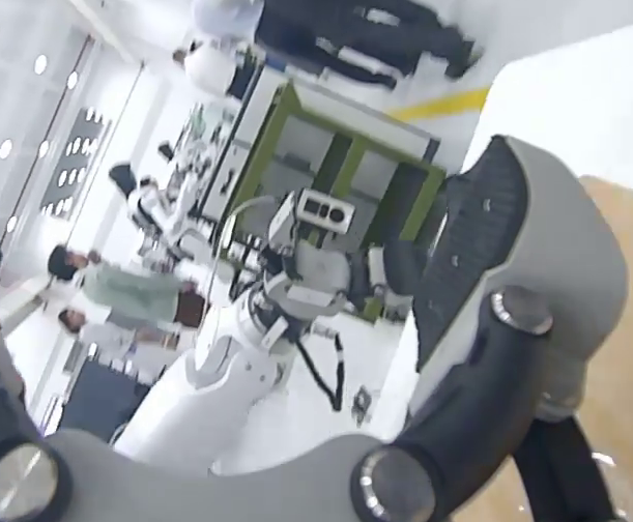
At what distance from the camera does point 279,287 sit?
0.456 meters

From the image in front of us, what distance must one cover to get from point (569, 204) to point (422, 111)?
2558 mm

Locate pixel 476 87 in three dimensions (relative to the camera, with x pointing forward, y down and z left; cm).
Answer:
(204.4, -70.5, -65.5)

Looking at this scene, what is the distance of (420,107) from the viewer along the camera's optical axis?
252.7cm

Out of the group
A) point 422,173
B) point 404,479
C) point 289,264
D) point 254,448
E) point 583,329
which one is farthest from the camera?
point 254,448

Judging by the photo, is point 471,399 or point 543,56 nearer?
point 471,399

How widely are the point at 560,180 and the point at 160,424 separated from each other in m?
0.495

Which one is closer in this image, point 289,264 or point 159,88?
point 289,264

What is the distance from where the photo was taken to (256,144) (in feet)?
5.654

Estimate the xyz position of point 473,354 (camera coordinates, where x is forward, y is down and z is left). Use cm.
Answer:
(8.0, 1.3, -2.2)

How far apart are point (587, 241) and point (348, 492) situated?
54mm

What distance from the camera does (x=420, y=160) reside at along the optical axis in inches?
72.00

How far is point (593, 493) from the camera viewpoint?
86mm

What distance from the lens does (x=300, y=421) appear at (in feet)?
8.347

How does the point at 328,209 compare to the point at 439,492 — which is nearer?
the point at 439,492

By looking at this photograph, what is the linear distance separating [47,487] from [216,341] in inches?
18.34

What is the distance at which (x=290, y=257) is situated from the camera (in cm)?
43.8

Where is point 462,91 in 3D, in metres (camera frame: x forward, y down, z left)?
(2.134, -0.719, -0.626)

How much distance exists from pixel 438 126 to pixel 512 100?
5.658ft

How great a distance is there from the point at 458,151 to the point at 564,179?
6.810 feet

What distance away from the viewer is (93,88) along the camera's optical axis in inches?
237.37

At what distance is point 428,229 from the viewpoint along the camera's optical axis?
1.961 meters

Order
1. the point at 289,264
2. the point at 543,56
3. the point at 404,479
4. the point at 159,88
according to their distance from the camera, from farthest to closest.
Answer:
the point at 159,88, the point at 543,56, the point at 289,264, the point at 404,479
